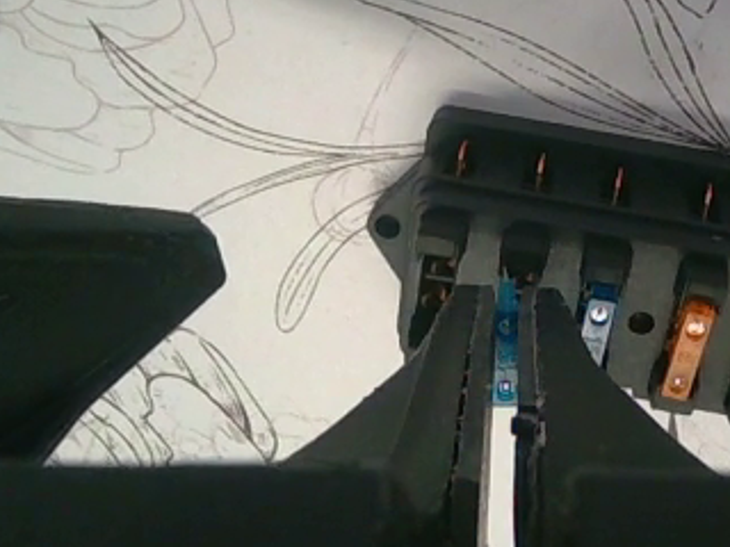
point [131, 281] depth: 13.1 centimetres
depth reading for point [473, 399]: 9.6 centimetres
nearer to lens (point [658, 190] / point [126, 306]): point [126, 306]
